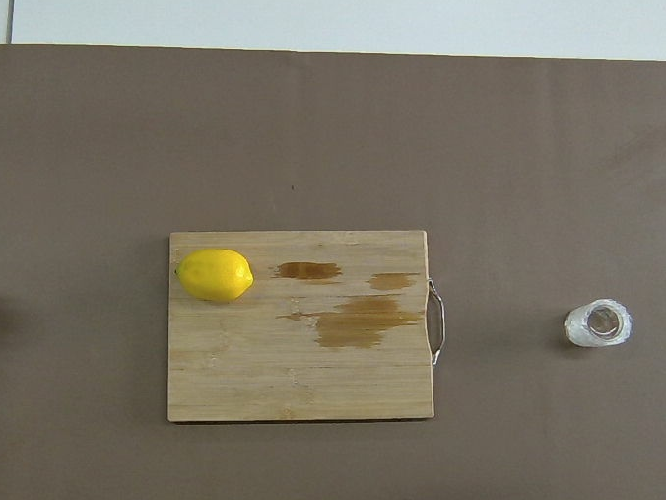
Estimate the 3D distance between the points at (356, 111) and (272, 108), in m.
0.12
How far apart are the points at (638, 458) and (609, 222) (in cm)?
30.8
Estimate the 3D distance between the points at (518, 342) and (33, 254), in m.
0.65
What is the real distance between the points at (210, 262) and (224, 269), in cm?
1.9
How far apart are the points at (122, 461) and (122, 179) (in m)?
0.37
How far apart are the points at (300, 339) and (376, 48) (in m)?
0.42
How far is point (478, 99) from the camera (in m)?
0.93
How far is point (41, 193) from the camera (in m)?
0.89
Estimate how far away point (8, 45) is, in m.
0.93
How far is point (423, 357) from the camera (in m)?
0.86
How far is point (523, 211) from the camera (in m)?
0.90
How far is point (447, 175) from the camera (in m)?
0.91
